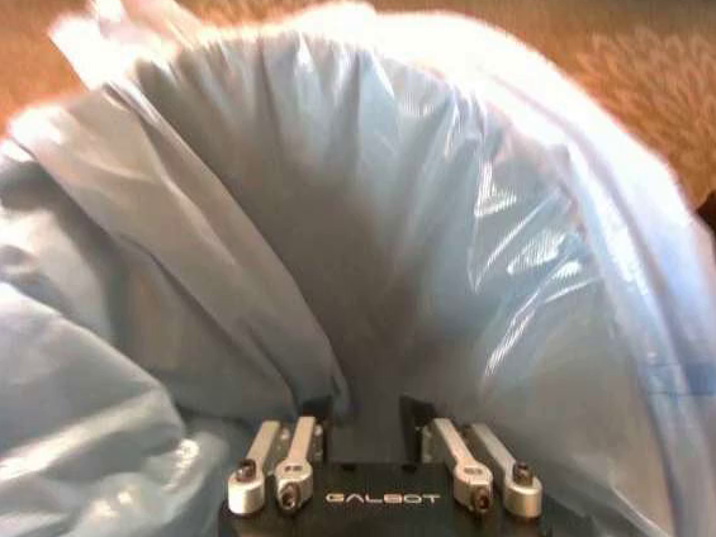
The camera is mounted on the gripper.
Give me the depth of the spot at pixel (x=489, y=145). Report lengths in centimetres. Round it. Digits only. 15
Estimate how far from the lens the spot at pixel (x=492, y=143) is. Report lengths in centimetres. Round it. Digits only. 15
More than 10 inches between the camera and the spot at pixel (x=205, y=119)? no
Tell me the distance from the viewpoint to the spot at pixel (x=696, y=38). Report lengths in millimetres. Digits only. 711
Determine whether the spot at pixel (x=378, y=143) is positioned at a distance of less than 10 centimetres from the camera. no
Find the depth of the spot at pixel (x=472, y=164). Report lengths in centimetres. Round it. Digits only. 16
